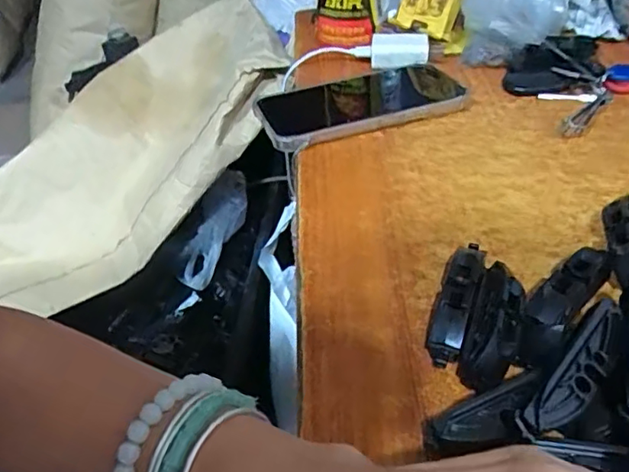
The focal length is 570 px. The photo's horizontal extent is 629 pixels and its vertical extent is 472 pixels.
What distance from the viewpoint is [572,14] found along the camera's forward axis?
576 millimetres

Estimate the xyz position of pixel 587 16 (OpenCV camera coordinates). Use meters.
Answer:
(0.277, -0.223, 0.575)

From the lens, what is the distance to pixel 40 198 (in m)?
0.804

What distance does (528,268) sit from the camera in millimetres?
323

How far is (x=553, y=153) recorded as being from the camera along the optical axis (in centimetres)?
41.4

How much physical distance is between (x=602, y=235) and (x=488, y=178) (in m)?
0.086

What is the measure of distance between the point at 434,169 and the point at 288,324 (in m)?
0.364

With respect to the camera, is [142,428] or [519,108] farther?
[519,108]

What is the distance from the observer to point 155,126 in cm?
81.9

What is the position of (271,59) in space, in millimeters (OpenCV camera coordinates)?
(-53, -217, 708)

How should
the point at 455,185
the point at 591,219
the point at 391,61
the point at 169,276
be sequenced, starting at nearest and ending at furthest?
the point at 591,219 → the point at 455,185 → the point at 391,61 → the point at 169,276

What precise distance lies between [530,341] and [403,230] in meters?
0.117

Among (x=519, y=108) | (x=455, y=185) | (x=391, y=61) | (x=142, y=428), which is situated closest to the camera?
(x=142, y=428)

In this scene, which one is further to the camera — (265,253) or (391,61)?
(265,253)

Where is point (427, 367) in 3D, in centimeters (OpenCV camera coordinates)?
(5.4, 6.3, 27.2)

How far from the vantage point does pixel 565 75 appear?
49.0 centimetres

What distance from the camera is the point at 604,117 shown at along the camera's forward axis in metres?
0.450

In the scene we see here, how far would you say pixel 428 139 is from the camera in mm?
438

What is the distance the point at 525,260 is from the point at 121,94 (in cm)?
67.8

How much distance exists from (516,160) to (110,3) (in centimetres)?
121.0

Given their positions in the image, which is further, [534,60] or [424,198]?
[534,60]

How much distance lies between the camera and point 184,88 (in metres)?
0.809

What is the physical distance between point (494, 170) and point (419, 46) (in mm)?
176
